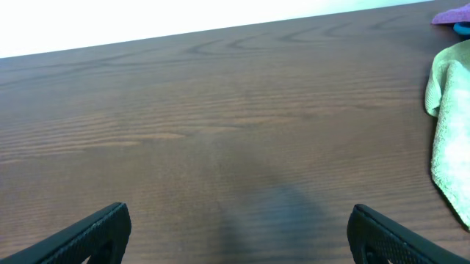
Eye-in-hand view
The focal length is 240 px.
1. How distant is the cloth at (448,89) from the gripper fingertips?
37.1 cm.
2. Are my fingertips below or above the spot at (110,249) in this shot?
Above.
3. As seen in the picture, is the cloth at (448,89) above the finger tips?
Yes.
